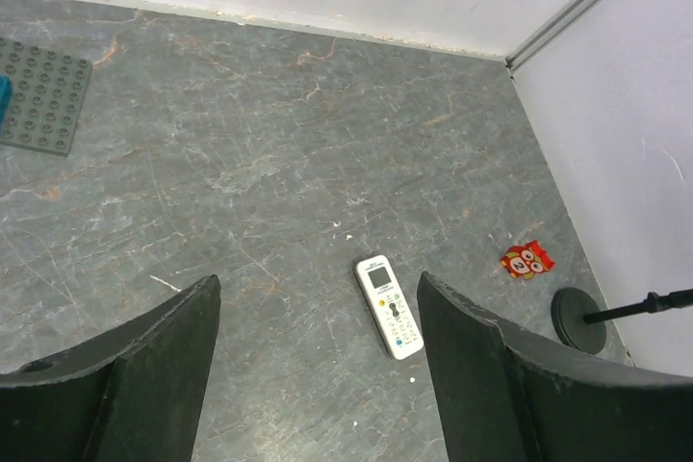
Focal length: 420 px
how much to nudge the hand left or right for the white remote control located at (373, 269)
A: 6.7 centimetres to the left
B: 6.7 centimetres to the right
B
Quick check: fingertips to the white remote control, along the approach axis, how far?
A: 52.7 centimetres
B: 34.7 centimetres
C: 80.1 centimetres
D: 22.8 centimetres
D
